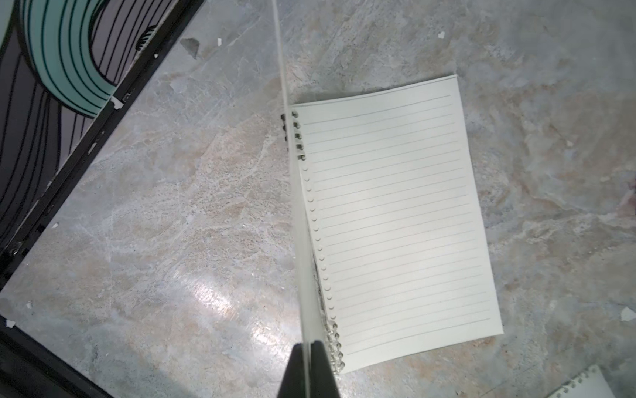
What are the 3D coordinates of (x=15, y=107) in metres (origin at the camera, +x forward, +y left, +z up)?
(0.205, 0.259, 0.074)

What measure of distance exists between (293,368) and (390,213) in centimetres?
21.3

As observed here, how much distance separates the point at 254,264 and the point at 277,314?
55mm

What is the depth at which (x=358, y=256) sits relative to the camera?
26.4cm

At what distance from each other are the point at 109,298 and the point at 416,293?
323 millimetres

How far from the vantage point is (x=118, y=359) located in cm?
24.5

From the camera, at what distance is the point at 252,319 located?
255 mm

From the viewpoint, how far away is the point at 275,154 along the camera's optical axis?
262 mm

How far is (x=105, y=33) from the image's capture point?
23.2 cm

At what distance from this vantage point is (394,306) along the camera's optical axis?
0.266 metres

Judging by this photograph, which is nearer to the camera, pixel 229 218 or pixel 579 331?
pixel 229 218

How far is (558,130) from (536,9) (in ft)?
0.404

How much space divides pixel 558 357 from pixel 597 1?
36.4cm

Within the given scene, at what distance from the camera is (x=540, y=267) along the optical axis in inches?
10.99

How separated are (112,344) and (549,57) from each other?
54.5cm

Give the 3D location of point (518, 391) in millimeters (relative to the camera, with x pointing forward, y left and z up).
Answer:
(275, -221, -198)

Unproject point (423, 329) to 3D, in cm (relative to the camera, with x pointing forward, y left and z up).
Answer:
(26.8, -11.3, -13.2)

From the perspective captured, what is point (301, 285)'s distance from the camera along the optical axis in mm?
260

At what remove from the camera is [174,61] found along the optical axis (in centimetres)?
25.9

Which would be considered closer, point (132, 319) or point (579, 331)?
point (132, 319)
